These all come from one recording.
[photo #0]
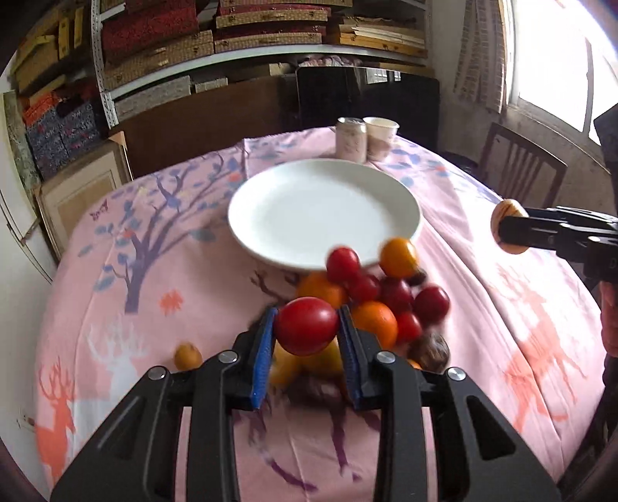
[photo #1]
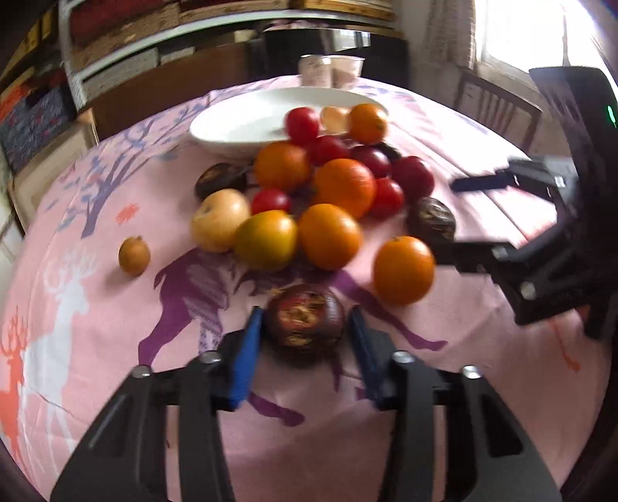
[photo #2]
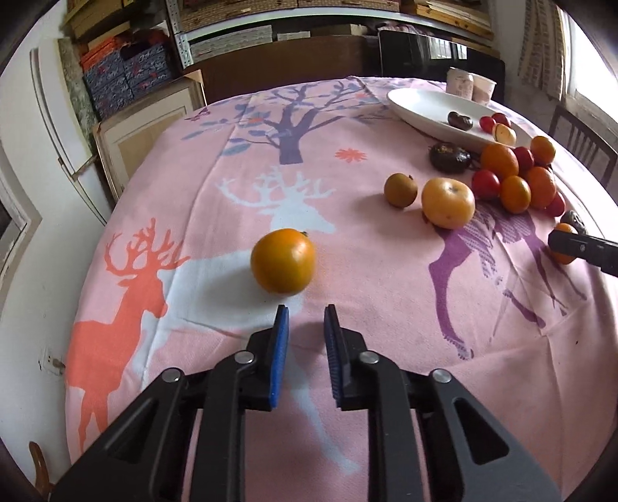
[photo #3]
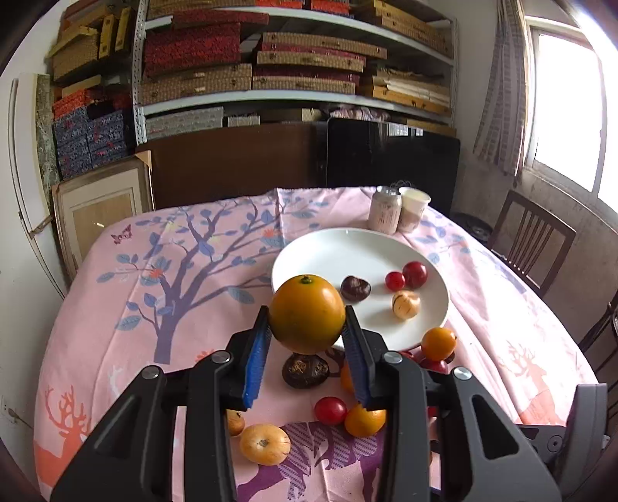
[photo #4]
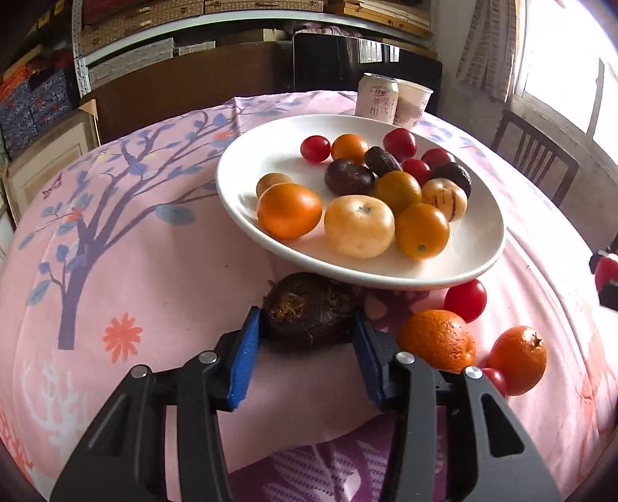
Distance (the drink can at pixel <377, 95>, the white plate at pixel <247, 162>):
0.236 metres.
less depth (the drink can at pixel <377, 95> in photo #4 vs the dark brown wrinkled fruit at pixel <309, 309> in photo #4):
The dark brown wrinkled fruit.
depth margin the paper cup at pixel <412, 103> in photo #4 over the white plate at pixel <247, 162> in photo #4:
0.106 metres.
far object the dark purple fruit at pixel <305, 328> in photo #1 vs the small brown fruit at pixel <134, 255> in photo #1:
The small brown fruit.
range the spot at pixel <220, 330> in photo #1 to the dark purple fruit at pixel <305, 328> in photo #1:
0.053 metres.
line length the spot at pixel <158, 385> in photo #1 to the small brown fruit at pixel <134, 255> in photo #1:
0.110 metres.
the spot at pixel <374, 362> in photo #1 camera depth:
0.076 metres.
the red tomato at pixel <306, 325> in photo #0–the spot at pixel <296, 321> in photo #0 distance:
0.005 metres.
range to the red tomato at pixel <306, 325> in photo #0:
0.103 metres.
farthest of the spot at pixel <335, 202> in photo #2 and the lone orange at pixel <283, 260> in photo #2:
The spot at pixel <335, 202> in photo #2.
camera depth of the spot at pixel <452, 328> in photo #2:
0.113 metres.
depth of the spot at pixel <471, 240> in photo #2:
0.151 metres.
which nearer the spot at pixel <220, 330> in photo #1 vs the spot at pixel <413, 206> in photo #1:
The spot at pixel <220, 330> in photo #1.
